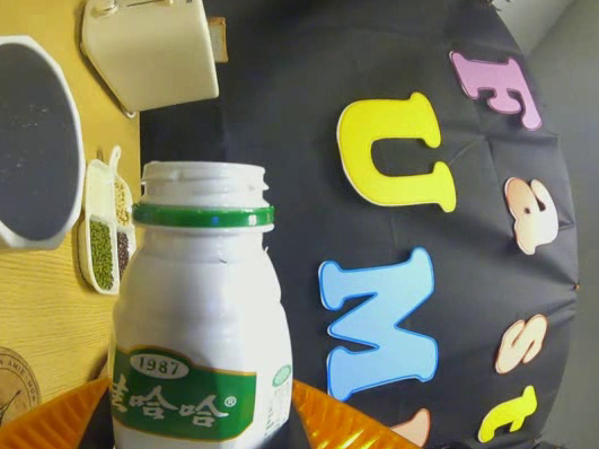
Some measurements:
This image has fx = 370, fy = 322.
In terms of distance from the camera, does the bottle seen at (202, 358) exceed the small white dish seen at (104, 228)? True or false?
False

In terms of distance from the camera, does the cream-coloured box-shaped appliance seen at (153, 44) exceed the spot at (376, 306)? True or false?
False

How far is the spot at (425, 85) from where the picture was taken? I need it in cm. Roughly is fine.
I'd say 82 centimeters.

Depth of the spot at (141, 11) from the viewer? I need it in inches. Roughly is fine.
Estimated at 13 inches.

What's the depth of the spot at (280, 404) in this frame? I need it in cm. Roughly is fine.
Somewhere near 10 centimeters.

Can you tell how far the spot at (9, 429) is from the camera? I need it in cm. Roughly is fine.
The camera is 7 centimeters from the spot at (9, 429).

